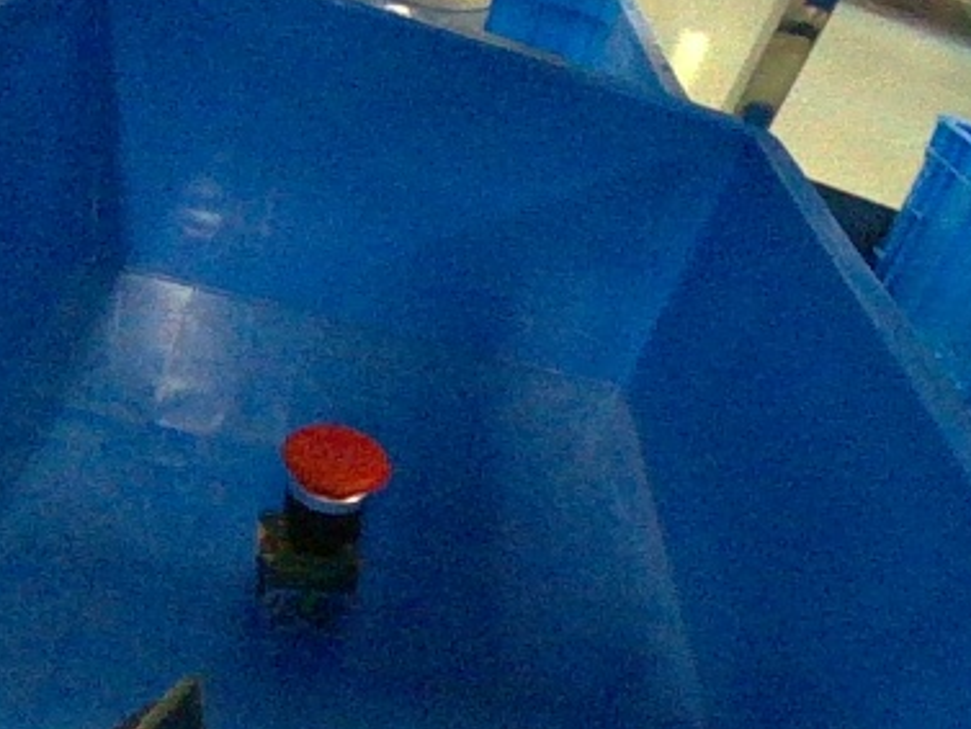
distance from the large blue container at pixel (676, 712) to the red button at pixel (333, 462): 18.2 cm
the red button est. width: 3.8 cm
